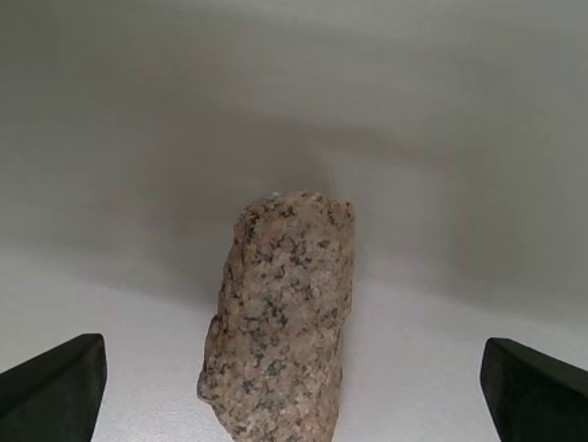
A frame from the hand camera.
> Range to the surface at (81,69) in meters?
Around 0.142 m.
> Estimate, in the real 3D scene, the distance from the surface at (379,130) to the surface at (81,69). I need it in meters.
My estimate is 0.082 m.
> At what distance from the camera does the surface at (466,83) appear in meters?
The depth is 0.139 m.
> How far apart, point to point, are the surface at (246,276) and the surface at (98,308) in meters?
roughly 0.062 m
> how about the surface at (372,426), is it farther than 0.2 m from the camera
No
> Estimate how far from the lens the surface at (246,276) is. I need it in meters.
It's about 0.103 m away.
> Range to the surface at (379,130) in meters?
Roughly 0.140 m from the viewpoint.
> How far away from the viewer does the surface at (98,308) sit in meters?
About 0.142 m from the camera.
